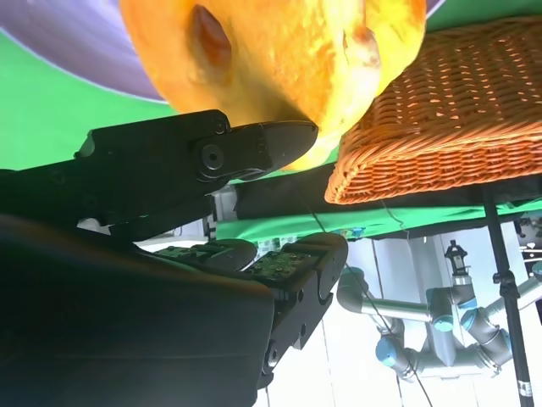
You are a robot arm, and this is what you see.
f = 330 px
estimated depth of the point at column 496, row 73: 193 millimetres
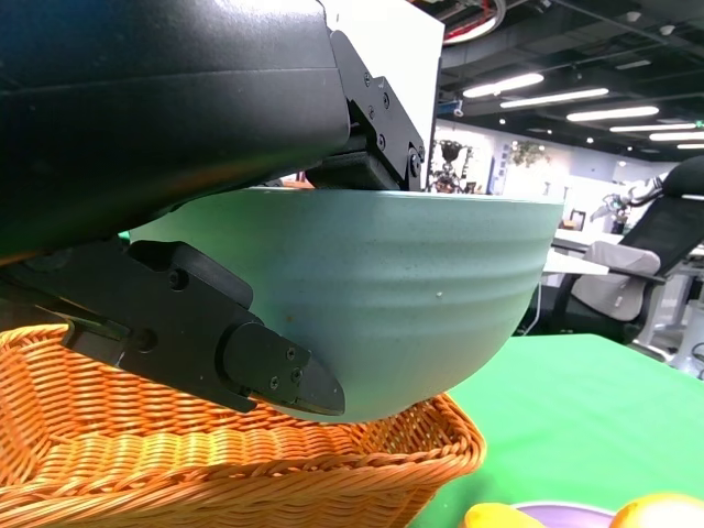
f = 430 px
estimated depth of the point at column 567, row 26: 4257 millimetres
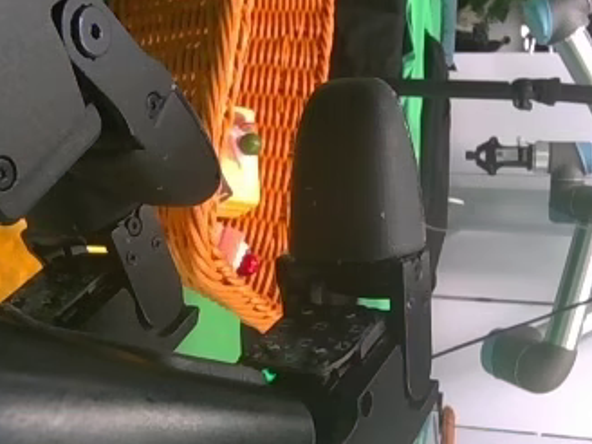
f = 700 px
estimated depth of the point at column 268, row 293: 418 millimetres
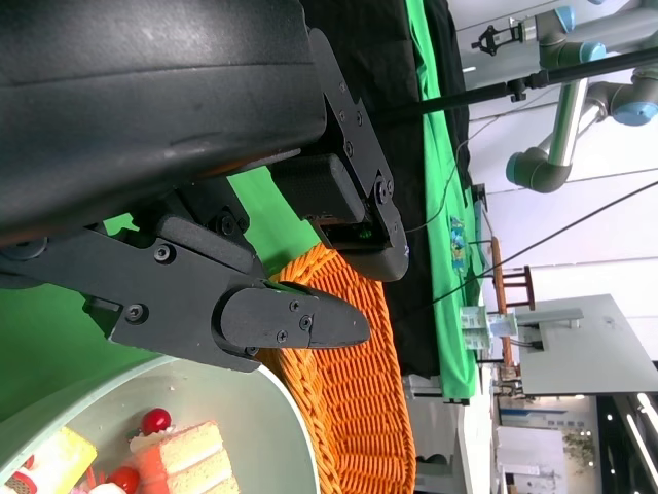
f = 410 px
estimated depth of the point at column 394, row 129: 783 millimetres
